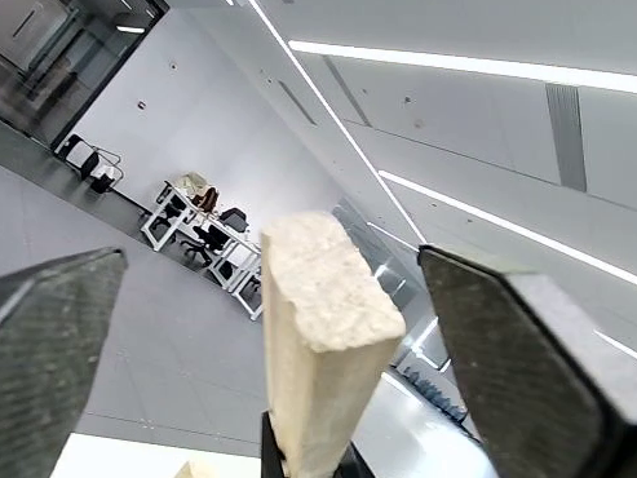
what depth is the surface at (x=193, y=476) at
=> 21.6 cm
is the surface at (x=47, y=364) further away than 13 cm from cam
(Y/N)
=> N
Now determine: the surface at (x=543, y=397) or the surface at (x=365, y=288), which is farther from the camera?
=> the surface at (x=365, y=288)
